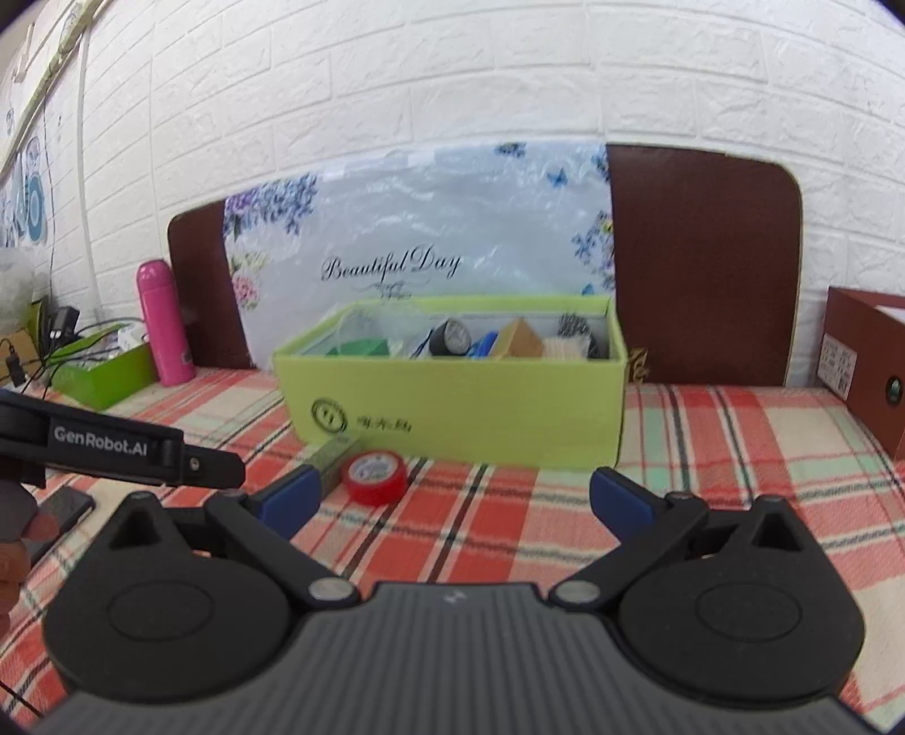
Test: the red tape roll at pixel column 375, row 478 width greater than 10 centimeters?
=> No.
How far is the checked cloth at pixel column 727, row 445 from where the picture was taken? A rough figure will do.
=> About 28 centimeters.
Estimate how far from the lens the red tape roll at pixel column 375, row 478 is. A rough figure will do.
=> About 28 centimeters.
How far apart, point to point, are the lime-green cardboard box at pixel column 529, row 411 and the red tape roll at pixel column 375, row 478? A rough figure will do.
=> About 12 centimeters.
